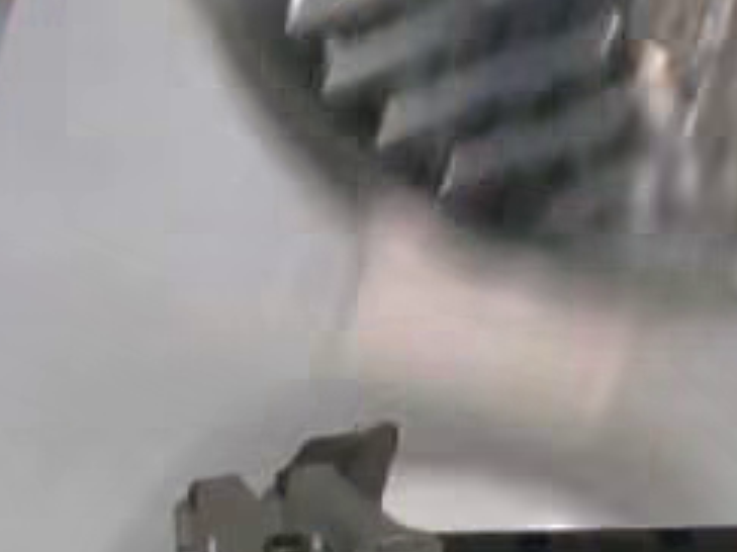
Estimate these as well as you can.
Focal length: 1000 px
<question>How far back from the lens is the point at (444,125) in centimeters?</question>
<answer>33.6cm</answer>
<question>what is distance of the point at (22,37) to the camera
In centimeters, please.</question>
<answer>48.8cm</answer>
<question>Can you tell how far the point at (656,95) is from the camera in centimeters?</question>
<answer>33.5cm</answer>
<question>What's the straight distance from the point at (474,365) over to the point at (4,247) in centimeters?</question>
<answer>21.9cm</answer>
<question>Estimate the camera's range to the point at (4,247). In centimeters, please.</question>
<answer>48.6cm</answer>
<question>Can you measure the point at (22,37) to the point at (204,247) in centimeters?</question>
<answer>12.6cm</answer>
